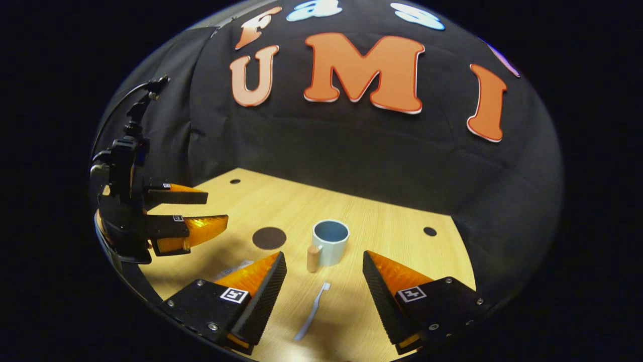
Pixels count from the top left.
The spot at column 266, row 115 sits 0.602m from the camera.
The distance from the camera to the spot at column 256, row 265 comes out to 0.108m.
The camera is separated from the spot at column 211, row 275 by 0.263m.
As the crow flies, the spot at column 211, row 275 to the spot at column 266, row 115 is 0.682m.
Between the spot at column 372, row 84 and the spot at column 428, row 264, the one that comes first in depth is the spot at column 428, row 264.
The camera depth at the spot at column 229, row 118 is 0.615m.
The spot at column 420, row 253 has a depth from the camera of 0.372m.
